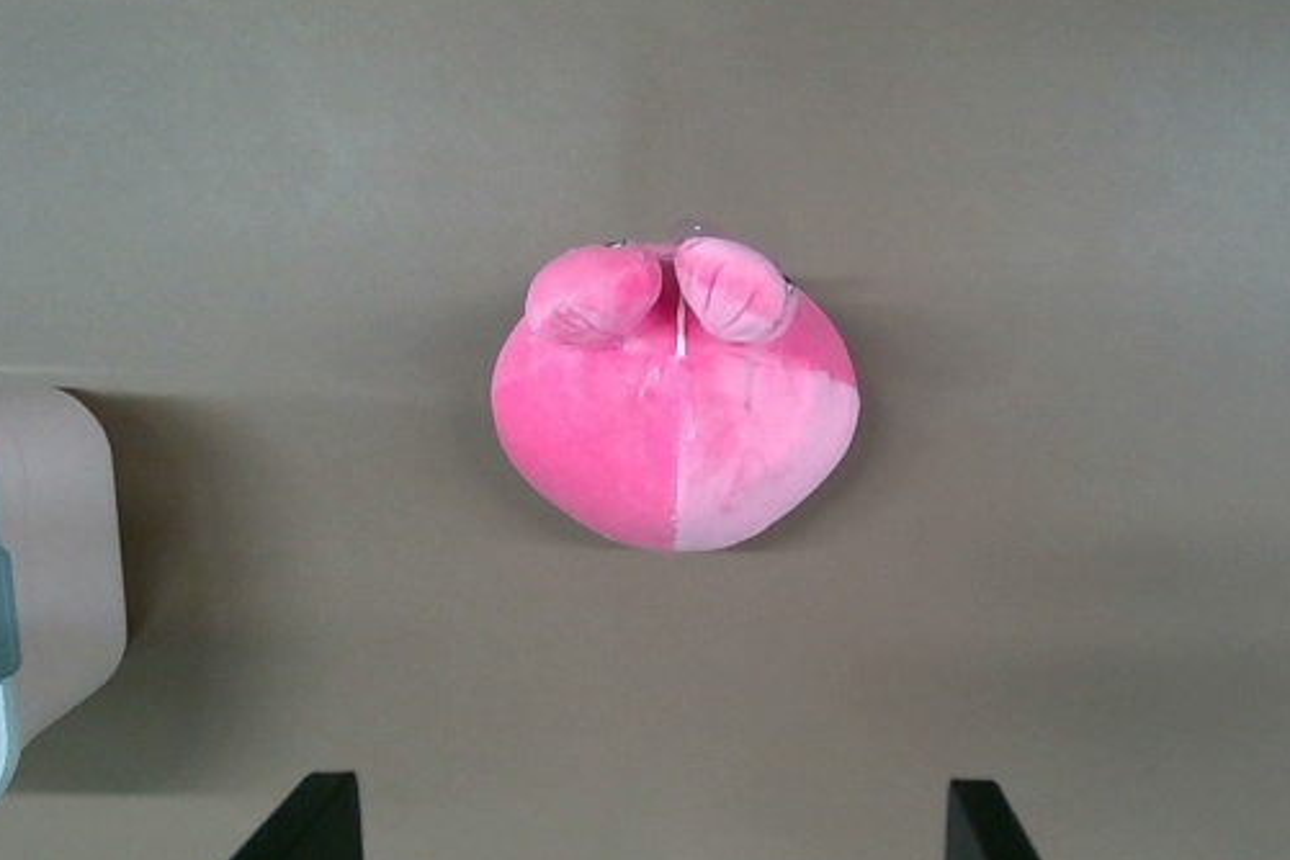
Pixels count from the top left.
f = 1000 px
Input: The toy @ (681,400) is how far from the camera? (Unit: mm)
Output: approximately 452 mm
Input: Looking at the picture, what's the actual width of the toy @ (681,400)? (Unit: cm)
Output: approximately 18.6 cm
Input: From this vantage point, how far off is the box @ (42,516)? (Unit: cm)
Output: approximately 51.0 cm
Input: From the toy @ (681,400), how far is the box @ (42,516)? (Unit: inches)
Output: approximately 13.5 in
